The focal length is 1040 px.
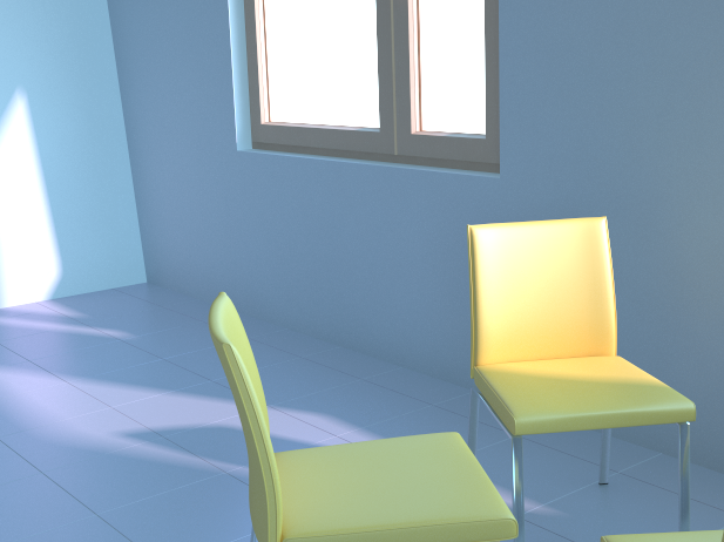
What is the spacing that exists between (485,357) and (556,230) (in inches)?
13.9

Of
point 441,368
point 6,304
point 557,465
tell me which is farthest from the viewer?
point 6,304

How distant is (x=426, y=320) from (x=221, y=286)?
134 cm

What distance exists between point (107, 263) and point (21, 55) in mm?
1060

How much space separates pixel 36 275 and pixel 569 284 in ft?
9.99

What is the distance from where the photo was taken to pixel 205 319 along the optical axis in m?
4.42

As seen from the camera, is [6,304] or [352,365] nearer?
[352,365]

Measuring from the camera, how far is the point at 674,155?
8.93 ft

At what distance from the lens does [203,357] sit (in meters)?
3.90

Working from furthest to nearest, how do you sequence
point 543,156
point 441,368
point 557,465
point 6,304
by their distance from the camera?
point 6,304 > point 441,368 > point 543,156 > point 557,465

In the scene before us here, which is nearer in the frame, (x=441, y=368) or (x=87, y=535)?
(x=87, y=535)

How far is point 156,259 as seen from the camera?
16.5 feet

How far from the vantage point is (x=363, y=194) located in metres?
3.72

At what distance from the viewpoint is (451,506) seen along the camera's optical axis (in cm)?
175

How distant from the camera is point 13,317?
4569mm

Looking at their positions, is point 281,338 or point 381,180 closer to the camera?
point 381,180

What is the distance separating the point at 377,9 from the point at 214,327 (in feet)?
7.01

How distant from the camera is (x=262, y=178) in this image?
13.8 feet

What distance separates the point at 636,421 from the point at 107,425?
1.72 meters

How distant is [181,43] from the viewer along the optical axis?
452 cm

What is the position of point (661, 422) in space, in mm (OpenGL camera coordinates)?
(617, -314, -2201)

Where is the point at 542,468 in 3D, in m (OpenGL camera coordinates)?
(0.48, -0.53, -2.83)

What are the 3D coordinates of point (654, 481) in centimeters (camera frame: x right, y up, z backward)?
(75, -54, -274)
